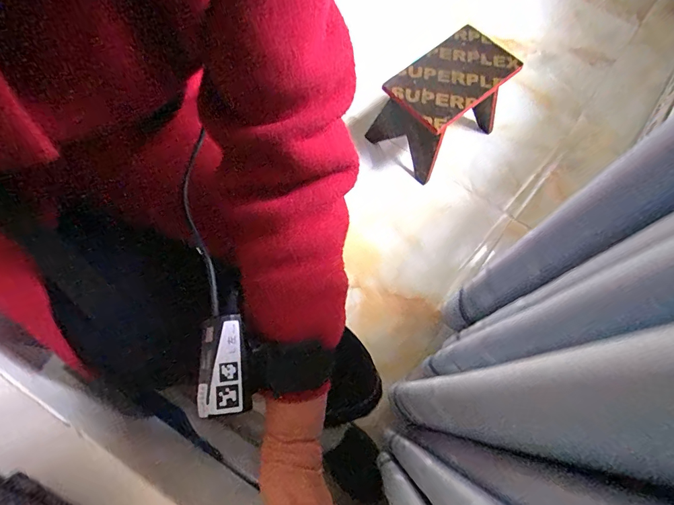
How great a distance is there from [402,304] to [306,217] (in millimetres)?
554

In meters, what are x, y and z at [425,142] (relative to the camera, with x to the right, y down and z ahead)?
(0.197, -0.245, 0.878)

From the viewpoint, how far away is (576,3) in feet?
4.03

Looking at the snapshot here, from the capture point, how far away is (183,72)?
322mm

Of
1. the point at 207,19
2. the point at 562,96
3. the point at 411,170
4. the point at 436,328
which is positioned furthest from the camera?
the point at 562,96

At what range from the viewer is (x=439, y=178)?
970mm

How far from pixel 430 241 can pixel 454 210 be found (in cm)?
9.8

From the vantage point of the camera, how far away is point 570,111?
1075 mm

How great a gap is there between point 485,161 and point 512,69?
23.7 cm

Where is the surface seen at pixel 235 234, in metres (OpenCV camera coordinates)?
(-0.088, -0.016, 0.339)

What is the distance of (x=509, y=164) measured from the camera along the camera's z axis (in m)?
1.02

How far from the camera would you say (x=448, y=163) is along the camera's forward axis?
987 millimetres

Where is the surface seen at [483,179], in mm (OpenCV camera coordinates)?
(364, -182, 981)

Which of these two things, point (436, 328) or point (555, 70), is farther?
point (555, 70)

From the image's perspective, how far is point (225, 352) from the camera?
0.28 meters

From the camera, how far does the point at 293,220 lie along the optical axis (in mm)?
316

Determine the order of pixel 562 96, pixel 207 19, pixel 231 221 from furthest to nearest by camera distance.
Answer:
pixel 562 96
pixel 231 221
pixel 207 19

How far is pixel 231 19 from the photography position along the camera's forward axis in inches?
10.96

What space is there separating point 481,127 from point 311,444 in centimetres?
93.9

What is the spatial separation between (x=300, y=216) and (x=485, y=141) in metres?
0.85

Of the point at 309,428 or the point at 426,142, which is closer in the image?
the point at 309,428

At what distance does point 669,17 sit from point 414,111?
0.83 metres

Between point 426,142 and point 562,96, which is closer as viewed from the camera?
point 426,142
